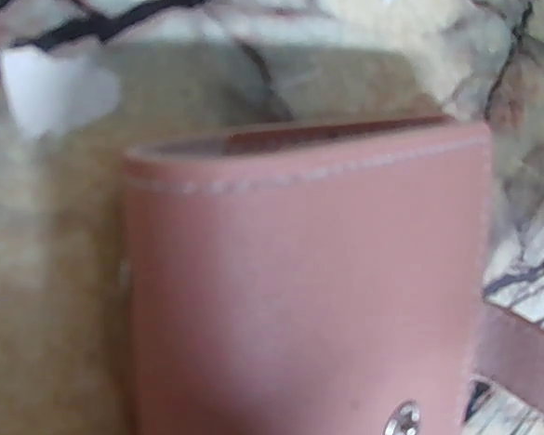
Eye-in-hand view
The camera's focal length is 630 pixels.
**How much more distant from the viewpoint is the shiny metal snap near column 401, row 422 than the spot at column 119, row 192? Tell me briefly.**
1.0 in behind.

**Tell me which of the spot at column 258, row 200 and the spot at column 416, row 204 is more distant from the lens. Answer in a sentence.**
The spot at column 416, row 204 is further.

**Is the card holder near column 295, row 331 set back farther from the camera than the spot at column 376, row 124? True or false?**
false

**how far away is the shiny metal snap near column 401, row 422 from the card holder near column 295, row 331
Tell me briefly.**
~1.6 in

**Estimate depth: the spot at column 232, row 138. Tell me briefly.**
Estimated at 3.6 in.

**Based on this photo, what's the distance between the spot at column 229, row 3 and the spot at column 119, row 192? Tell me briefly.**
Around 1.3 in, point to point.

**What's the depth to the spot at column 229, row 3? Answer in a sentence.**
The spot at column 229, row 3 sits about 3.6 in away.

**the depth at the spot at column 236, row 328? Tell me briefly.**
Estimated at 2.9 in.

